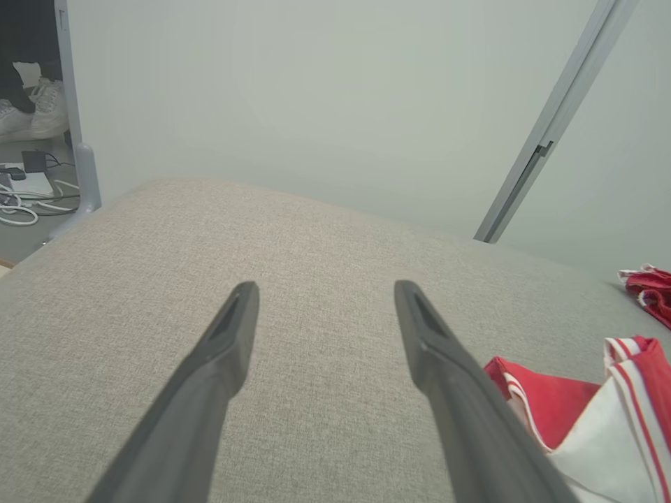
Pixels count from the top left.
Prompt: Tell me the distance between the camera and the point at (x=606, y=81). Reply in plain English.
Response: The distance from the camera to the point at (x=606, y=81) is 65.9 cm.

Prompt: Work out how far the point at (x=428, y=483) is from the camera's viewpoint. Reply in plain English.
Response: The point at (x=428, y=483) lies at roughly 21.5 cm from the camera.

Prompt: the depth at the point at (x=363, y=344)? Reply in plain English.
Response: The point at (x=363, y=344) has a depth from the camera of 28.6 cm.

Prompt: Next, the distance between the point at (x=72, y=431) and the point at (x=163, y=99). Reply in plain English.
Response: The distance of the point at (x=72, y=431) from the point at (x=163, y=99) is about 71.6 cm.

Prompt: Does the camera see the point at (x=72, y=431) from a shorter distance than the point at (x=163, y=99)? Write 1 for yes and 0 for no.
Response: 1

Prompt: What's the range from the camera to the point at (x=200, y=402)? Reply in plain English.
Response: The camera is separated from the point at (x=200, y=402) by 6.8 cm.

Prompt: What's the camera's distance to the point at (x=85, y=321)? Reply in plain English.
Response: The camera depth at the point at (x=85, y=321) is 25.5 cm.

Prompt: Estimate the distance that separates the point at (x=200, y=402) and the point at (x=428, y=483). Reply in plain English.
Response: The distance of the point at (x=200, y=402) from the point at (x=428, y=483) is about 20.4 cm.

